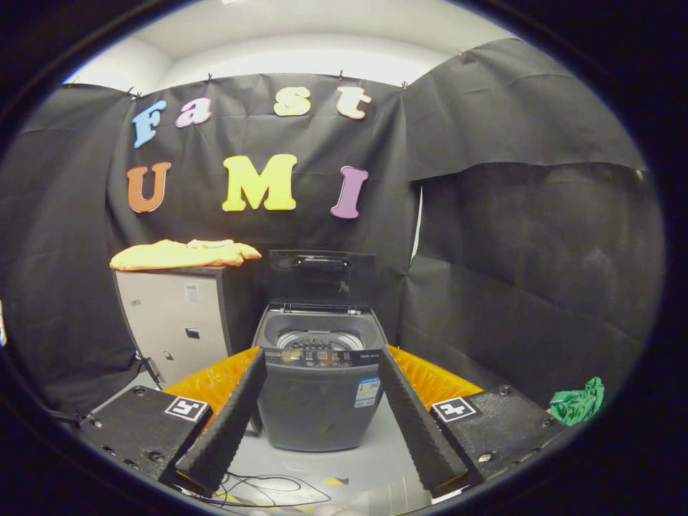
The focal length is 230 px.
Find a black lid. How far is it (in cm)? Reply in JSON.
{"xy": [328, 278], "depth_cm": 81.4}
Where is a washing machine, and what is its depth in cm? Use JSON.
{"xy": [322, 341], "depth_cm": 77.4}
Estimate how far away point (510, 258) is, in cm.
57.2
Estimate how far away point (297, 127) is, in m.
0.985
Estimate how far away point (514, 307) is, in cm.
55.4
